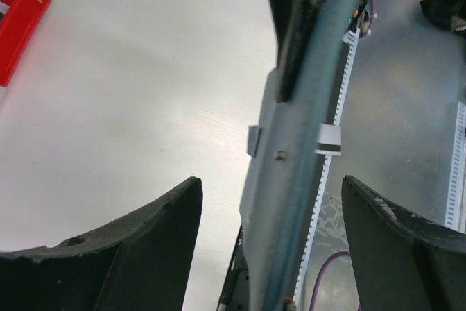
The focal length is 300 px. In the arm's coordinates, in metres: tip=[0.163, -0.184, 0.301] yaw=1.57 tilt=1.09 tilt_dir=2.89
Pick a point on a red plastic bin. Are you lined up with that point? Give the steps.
Red plastic bin: pixel (20, 19)
Going straight down, the gripper lands at: (182, 189)
Gap right in the picture ≈ -0.184 m
Gap up in the picture ≈ 0.181 m
Picture right, in the arm's axes = (cos(yaw), sin(yaw)) = (cos(1.57), sin(1.57)) = (0.001, 1.000)
Picture up, in the arm's axes = (-sin(yaw), cos(yaw)) = (-1.000, 0.001)
Move = gap right · picture right + gap up · picture up = -0.184 · (0.001, 1.000) + 0.181 · (-1.000, 0.001) = (-0.181, -0.184) m
Goal = tip + move = (0.163, -0.184) + (-0.181, -0.184) = (-0.018, -0.368) m
Length of the move = √((-0.181)² + (-0.184)²) = 0.258 m
Lined up (within 0.02 m)? 0.258 ≥ 0.02, so no
